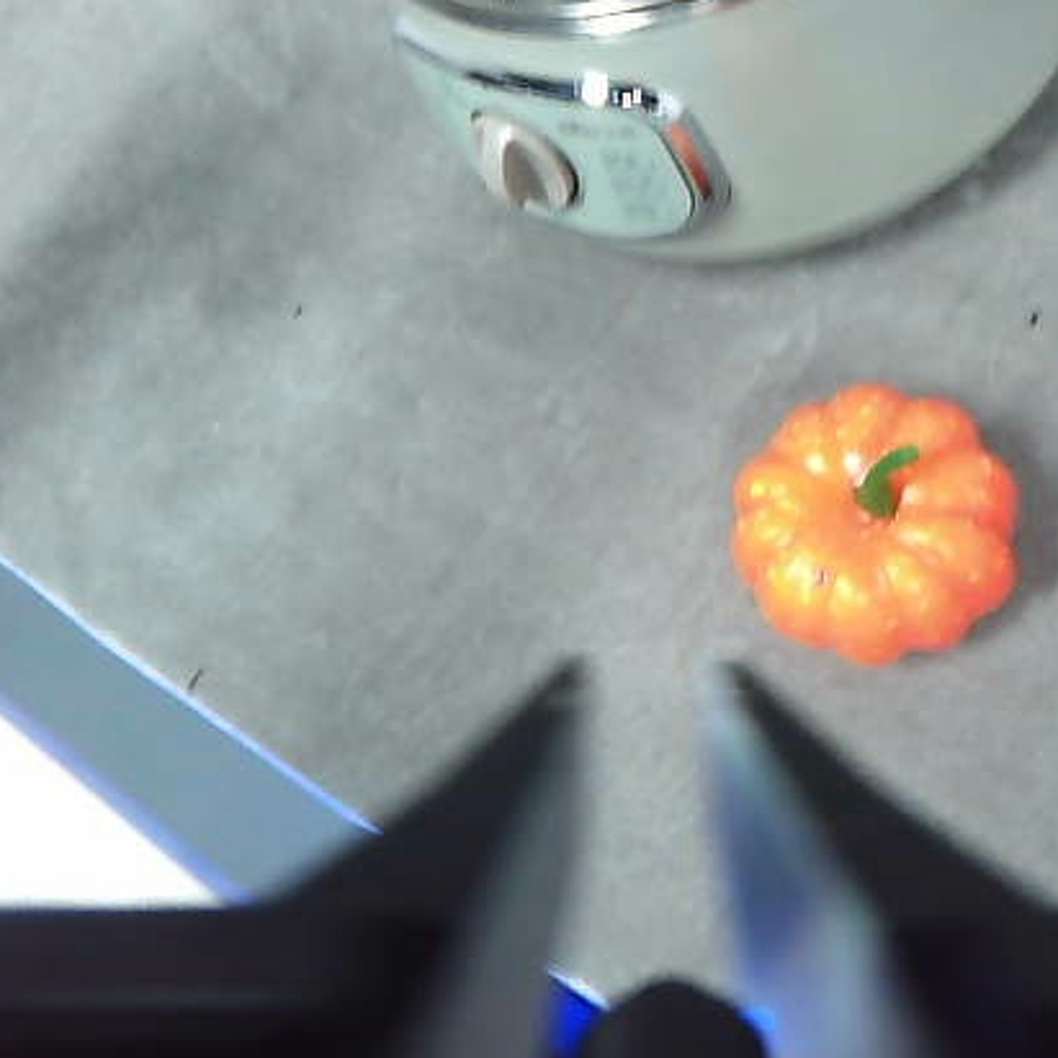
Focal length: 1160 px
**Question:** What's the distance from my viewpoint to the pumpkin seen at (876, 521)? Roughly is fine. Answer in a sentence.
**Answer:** From the viewpoint of this photo, the pumpkin seen at (876, 521) is 33 centimeters away.

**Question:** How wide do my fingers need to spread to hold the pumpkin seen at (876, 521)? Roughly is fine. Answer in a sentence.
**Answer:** The pumpkin seen at (876, 521) is roughly 8 centimeters across.

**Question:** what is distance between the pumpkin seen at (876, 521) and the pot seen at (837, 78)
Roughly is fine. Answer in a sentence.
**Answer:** The pot seen at (837, 78) lies at a distance from the pumpkin seen at (876, 521) of about 13 centimeters.

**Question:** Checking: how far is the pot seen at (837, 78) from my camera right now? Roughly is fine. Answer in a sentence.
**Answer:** In camera coordinates, the pot seen at (837, 78) has a depth of 33 centimeters.

